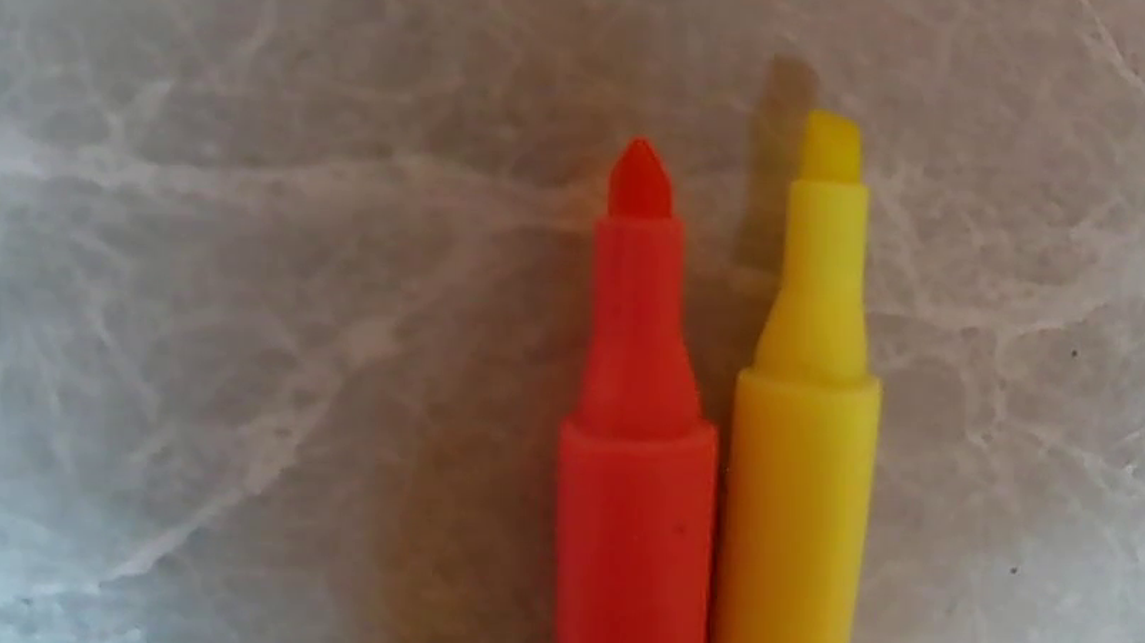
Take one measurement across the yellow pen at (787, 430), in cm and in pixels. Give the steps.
Actual size ≈ 1.4 cm
Opposite edges: (732, 425), (877, 439)
Apparent size = √((877 − 732)² + (439 − 425)²) = 146 px
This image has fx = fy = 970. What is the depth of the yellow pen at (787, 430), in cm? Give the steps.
Depth = focal length × actual size ÷ apparent size = 970 × 1.4 ÷ 146 = 9.3 cm
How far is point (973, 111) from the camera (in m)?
0.104
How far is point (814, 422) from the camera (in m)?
0.088
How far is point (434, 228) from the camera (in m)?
0.090
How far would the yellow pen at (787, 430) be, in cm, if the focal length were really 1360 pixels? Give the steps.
Depth = focal length × actual size ÷ apparent size = 1360 × 1.4 ÷ 146 = 13.0 cm
